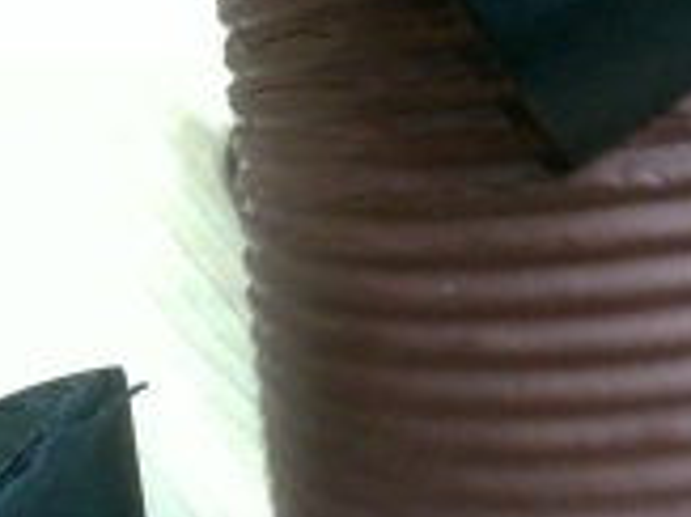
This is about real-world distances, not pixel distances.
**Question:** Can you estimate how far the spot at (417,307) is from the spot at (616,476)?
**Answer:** 1.8cm.

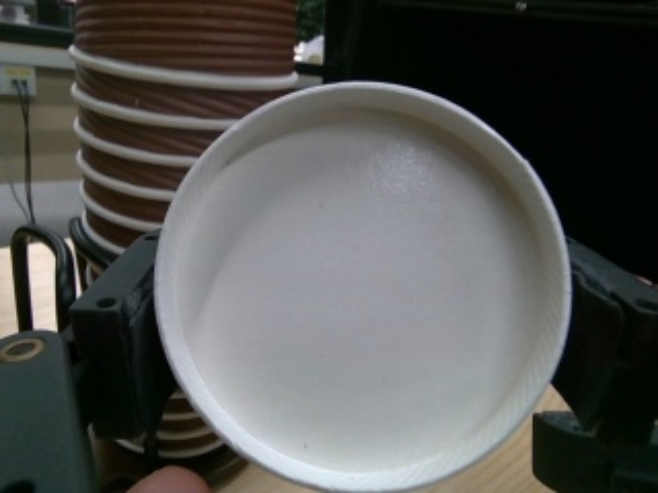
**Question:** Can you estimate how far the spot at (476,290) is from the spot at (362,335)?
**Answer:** 2.3cm.

